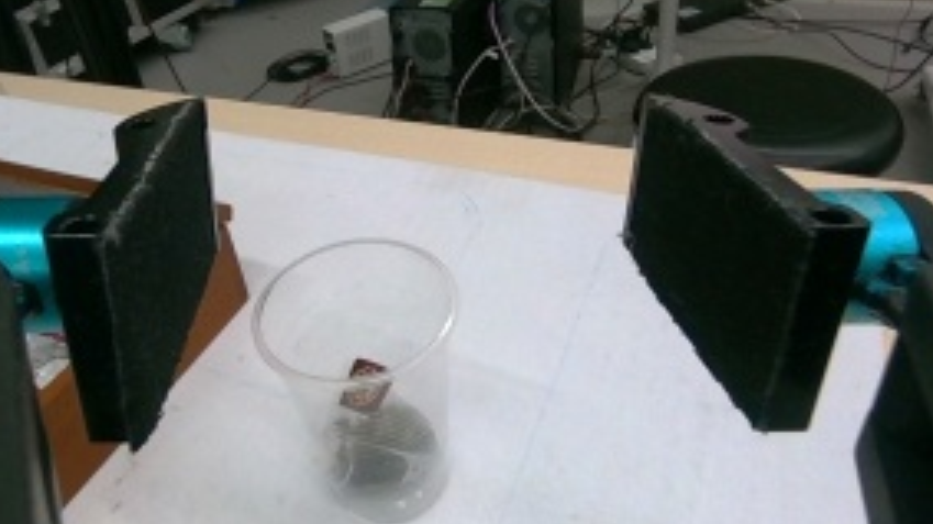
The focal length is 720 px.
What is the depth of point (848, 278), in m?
0.071
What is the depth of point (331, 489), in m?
0.290
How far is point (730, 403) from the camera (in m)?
0.296
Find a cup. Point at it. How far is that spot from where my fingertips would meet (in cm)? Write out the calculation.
Where the fingertips would meet: at (422, 228), depth ≈ 11.2 cm
Cup: at (357, 304), depth ≈ 27.9 cm
Forward = object depth − fingertip depth = 27.9 − 11.2 = 16.7 cm
Right of the fingertips ≈ -1.2 cm
Down from the fingertips ≈ 3.9 cm
Straight-line distance = √(forward² + right² + down²) = √(16.7² + (-1.2)² + 3.9²) = 17.2 cm
